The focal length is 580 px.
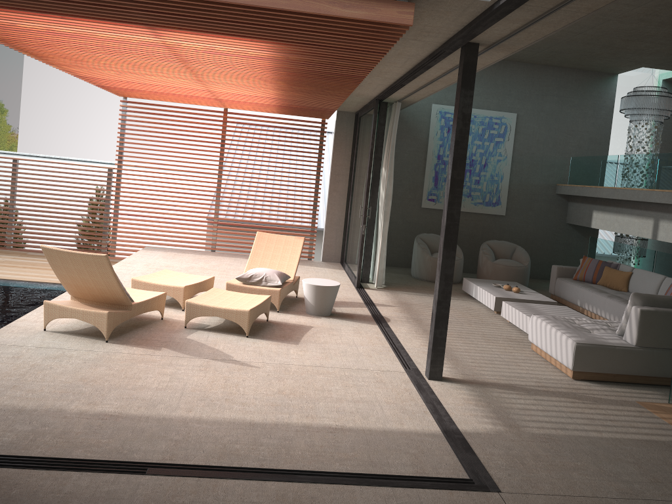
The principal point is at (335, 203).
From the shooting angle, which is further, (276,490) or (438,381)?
(438,381)

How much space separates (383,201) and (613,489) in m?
6.03

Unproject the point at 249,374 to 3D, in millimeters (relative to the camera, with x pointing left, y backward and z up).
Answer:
(721, -4847, -1430)

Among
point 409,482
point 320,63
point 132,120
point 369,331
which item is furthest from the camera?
point 132,120

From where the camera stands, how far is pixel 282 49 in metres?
5.13

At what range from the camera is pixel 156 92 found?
9.49 m

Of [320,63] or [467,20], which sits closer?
[467,20]

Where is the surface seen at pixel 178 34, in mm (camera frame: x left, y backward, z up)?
(1339, -4940, 1438)

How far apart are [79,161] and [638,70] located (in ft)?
54.2

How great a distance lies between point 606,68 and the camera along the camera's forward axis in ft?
37.2

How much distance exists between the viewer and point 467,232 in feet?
38.2

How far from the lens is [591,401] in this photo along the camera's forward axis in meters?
4.95

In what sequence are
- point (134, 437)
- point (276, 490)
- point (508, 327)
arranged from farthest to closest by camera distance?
1. point (508, 327)
2. point (134, 437)
3. point (276, 490)

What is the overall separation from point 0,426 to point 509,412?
3.56 m

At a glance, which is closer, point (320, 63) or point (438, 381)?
point (438, 381)

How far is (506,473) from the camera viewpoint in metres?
3.55

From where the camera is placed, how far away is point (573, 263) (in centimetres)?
1189

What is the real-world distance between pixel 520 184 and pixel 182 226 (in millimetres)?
9331

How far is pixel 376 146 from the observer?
9.34 m

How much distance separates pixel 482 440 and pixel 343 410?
1006mm

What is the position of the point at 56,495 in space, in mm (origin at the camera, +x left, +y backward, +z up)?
(1377, -2860, -1442)

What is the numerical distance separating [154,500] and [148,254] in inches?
305

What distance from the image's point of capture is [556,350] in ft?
18.9
